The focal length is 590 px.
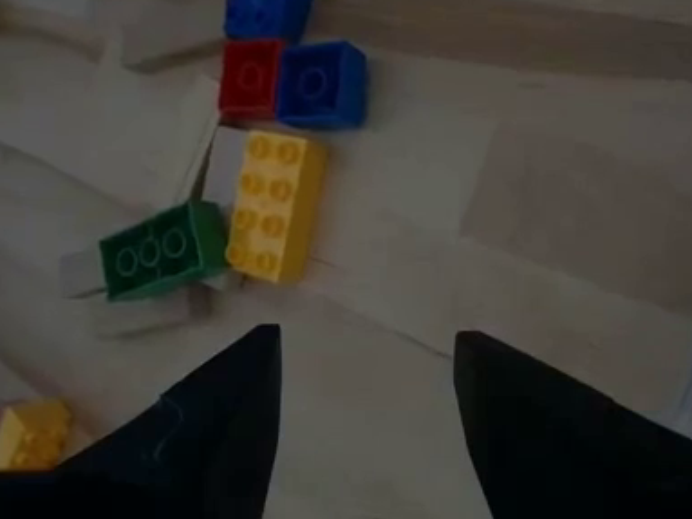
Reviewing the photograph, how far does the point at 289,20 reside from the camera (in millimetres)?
261

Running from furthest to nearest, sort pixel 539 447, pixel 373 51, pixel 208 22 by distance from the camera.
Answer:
pixel 208 22
pixel 373 51
pixel 539 447

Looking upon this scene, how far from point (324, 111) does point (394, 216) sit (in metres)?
0.05

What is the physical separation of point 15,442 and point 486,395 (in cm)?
32.6

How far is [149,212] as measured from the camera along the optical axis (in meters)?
0.32

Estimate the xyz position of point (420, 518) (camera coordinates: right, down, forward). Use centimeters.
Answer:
(3.0, 10.6, 24.4)

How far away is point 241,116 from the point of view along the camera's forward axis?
0.888ft

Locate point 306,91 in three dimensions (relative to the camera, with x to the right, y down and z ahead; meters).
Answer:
(-0.017, -0.071, 0.247)

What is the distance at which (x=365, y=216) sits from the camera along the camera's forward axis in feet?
0.84

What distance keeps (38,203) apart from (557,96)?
0.32 meters

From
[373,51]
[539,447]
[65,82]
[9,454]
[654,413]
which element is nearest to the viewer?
[539,447]

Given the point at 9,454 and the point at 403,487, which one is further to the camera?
the point at 9,454

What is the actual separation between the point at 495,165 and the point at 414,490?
13.6 cm

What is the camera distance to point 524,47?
0.23 m

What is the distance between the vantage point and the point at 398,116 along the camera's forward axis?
250mm

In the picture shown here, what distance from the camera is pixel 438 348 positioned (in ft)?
0.79

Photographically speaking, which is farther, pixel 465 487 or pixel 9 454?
pixel 9 454

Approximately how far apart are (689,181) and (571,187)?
0.121 feet

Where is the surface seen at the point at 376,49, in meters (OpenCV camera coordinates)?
(0.013, -0.092, 0.255)

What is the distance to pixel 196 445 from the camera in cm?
6.2

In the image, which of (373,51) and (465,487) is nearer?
(465,487)

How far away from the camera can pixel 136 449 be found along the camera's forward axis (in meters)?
0.06

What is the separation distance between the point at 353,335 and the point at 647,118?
0.462 feet
